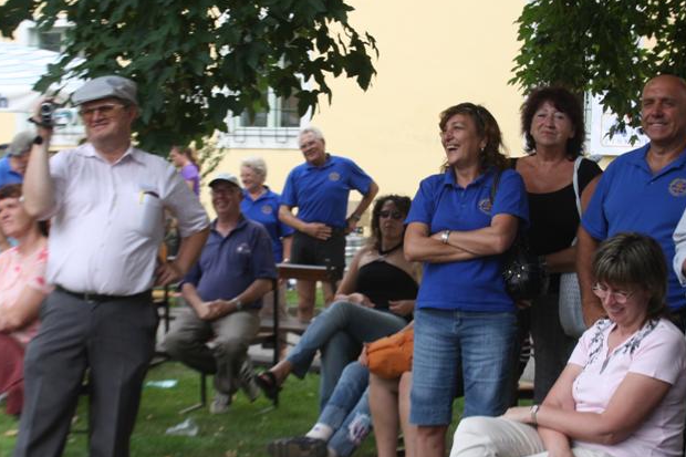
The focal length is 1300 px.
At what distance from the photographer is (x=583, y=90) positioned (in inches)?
351

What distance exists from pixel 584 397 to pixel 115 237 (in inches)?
86.5

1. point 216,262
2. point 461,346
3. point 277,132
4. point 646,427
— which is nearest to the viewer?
point 646,427

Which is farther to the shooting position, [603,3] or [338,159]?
[338,159]

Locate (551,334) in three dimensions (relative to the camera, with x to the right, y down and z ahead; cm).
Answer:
(97, 50, 604)

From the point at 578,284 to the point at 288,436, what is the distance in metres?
2.81

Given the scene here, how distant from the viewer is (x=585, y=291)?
5.35 metres

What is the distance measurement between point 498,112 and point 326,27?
12287 mm

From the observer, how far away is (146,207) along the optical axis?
5595mm

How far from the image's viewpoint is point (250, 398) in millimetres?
8340

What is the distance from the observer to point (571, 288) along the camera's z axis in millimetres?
5657

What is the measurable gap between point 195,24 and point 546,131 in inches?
65.5

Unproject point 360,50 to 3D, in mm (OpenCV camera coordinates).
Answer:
(88, -907, 6649)

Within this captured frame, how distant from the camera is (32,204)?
5.44 m

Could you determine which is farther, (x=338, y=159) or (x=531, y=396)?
(x=338, y=159)

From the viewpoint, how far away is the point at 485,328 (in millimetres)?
5274

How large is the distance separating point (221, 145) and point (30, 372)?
14.5 m

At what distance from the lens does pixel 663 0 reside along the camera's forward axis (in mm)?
9066

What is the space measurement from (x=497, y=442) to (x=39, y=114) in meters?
2.42

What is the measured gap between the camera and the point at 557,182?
19.2 ft

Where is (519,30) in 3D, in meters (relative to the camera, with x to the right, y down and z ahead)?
(1.24, -1.40, 9.16)

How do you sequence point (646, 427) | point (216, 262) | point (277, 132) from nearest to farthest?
1. point (646, 427)
2. point (216, 262)
3. point (277, 132)

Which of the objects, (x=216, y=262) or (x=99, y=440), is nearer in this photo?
(x=99, y=440)
